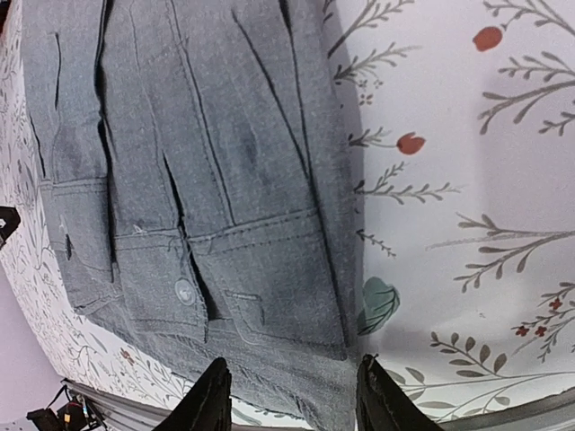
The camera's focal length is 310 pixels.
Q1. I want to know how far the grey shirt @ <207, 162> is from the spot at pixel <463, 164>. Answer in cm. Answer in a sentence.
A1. They're about 7.7 centimeters apart.

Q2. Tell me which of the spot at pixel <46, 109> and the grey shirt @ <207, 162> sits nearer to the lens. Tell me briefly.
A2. Going with the grey shirt @ <207, 162>.

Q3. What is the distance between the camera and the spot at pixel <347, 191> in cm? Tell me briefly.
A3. Roughly 8.1 centimeters.

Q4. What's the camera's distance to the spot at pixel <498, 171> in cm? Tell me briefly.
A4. Looks like 6.7 centimeters.

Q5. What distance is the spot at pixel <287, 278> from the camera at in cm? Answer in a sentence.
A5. It's about 9.4 centimeters away.

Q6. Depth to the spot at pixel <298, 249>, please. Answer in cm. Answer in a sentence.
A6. The spot at pixel <298, 249> sits about 8.9 centimeters away.

